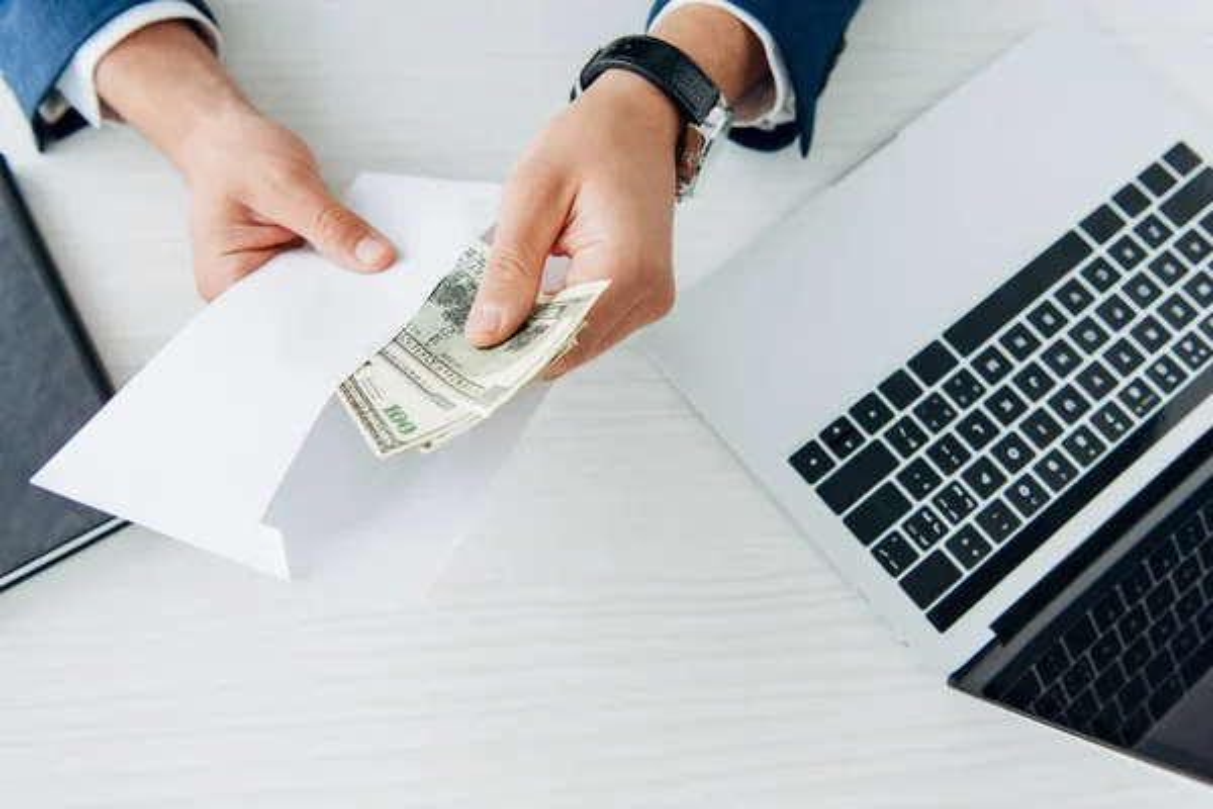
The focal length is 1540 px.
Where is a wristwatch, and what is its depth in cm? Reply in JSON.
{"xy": [678, 92], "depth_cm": 76.3}
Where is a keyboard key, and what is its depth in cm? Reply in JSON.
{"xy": [1017, 294], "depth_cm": 78.6}
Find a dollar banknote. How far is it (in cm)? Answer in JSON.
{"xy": [455, 369], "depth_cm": 68.4}
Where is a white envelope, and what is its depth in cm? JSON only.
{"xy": [284, 421], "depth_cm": 66.9}
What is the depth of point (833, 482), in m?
0.755
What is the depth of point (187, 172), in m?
0.769
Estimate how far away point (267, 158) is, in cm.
74.9
